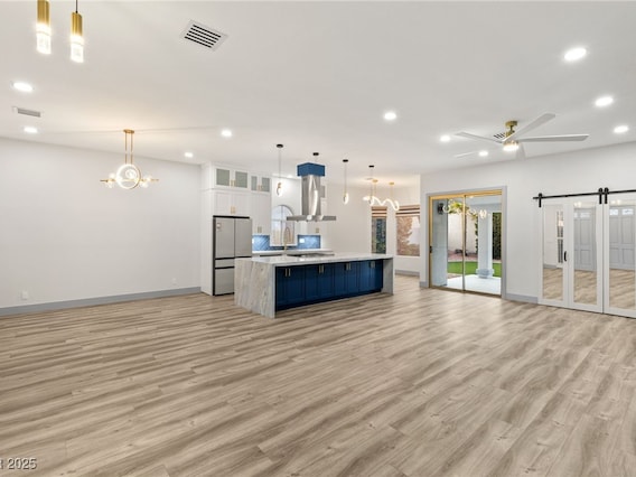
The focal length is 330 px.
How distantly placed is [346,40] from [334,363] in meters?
3.20

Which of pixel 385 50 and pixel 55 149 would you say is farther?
pixel 55 149

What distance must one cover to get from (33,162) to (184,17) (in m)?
5.52

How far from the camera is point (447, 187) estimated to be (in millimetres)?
8215

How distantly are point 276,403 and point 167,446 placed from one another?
2.79ft

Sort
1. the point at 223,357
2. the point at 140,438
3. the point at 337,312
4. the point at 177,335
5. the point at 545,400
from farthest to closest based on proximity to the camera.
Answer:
the point at 337,312, the point at 177,335, the point at 223,357, the point at 545,400, the point at 140,438

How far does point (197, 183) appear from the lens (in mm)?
8118

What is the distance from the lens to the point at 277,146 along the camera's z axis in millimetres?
6222

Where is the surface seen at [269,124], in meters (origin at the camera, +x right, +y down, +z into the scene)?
(-0.74, -1.74, 5.04)

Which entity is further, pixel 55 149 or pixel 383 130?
pixel 55 149

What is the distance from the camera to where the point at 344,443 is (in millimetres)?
2235

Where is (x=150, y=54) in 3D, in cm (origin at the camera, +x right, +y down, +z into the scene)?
(-155, -172, 312)

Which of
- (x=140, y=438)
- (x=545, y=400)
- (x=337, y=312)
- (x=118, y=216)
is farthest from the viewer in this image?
(x=118, y=216)

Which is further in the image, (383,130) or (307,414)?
(383,130)

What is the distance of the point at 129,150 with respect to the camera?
22.5 feet

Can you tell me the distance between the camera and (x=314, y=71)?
3.37 metres

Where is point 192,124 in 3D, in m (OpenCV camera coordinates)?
(-1.92, -1.75, 5.10)

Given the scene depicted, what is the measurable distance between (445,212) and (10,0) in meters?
8.40

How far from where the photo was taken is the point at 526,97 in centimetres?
385

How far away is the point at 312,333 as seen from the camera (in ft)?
15.5

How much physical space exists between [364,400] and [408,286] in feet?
21.1

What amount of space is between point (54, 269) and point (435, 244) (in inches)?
332

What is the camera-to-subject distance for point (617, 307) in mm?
5606
